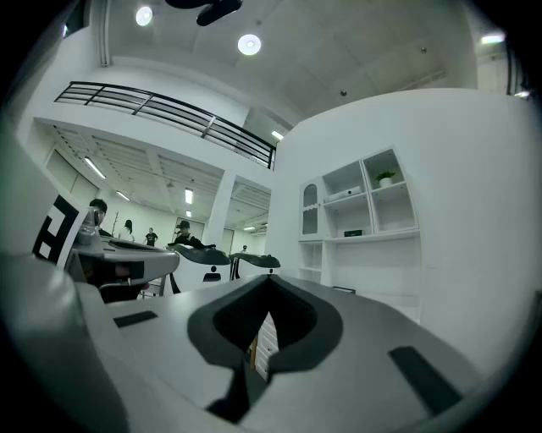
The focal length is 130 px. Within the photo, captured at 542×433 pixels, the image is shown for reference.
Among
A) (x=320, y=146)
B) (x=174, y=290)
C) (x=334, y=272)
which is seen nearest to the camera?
(x=174, y=290)

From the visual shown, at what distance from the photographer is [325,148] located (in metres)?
1.560

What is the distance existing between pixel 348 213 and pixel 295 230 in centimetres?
71.3

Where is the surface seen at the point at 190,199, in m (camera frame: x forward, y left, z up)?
(3.251, 2.351, 0.418)

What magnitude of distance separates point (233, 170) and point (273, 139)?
2.428 m

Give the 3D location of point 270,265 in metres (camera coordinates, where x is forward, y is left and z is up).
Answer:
(1.354, 0.028, -0.567)

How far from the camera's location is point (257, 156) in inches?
108.31

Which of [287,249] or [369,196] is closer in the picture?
[369,196]

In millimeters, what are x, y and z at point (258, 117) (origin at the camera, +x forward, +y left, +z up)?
(3286, 429, 2867)

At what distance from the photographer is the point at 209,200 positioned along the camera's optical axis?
3.851 meters

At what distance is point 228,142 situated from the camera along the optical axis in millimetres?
2358

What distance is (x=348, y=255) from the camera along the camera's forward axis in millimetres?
1003

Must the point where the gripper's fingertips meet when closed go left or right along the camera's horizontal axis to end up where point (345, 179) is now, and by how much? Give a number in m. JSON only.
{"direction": "right", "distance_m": 0.715}

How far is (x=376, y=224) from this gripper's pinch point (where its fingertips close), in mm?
930

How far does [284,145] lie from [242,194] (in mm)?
1609

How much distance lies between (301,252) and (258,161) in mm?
2393

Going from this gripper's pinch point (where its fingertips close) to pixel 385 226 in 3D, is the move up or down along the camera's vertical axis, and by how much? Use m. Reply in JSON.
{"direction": "down", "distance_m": 0.044}

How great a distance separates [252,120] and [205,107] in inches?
58.90

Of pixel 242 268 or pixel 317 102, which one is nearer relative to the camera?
pixel 242 268

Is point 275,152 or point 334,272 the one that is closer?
point 334,272

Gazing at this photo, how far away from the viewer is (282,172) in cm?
235.9

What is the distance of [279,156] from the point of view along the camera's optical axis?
2.693 metres

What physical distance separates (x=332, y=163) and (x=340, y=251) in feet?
3.326

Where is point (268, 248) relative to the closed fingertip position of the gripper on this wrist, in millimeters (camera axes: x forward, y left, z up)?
(1950, 76, -512)

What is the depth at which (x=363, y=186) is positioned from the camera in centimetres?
100.3

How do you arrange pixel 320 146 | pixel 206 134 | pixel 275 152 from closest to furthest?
pixel 320 146 < pixel 206 134 < pixel 275 152

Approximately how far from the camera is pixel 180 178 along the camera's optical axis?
109.99 inches
